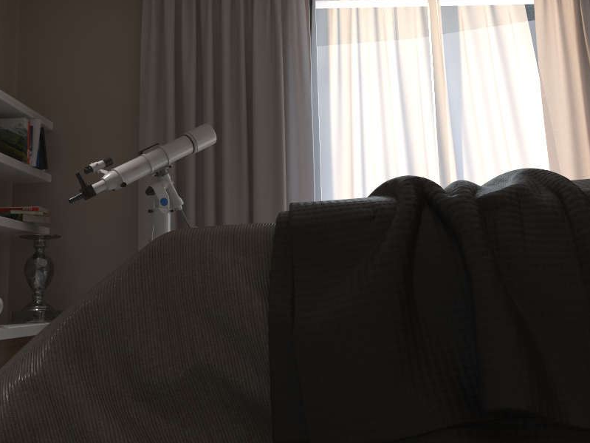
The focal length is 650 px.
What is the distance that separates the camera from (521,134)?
154 inches

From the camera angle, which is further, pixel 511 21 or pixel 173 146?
pixel 511 21

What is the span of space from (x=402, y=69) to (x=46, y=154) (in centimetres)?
225

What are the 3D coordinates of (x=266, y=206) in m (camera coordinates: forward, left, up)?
(3.80, 0.16, 0.09)

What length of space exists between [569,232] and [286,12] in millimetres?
3728

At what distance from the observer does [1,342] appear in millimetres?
2991

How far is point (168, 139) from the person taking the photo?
391cm

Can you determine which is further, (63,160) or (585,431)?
(63,160)

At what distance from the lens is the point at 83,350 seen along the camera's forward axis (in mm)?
673

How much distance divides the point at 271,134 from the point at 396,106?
2.69 ft

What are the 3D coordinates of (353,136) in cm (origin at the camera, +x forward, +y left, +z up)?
(400, -36, 53)

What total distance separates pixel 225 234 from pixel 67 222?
141 inches

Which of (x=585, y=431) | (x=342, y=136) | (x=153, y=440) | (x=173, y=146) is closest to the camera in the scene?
(x=585, y=431)

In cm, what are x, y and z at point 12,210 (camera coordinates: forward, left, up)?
(370, 154, 6)

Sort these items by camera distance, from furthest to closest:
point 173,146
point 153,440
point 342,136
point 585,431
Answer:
point 342,136 → point 173,146 → point 153,440 → point 585,431

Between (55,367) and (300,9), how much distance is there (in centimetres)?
372

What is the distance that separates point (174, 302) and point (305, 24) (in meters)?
3.60

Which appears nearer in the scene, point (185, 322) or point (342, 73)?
point (185, 322)

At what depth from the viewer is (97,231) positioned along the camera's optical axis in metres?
4.03

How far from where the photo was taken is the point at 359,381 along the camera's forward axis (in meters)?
0.58

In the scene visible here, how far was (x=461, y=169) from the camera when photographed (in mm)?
3953

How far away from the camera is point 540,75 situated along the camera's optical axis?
3931mm

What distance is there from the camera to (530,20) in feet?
66.3
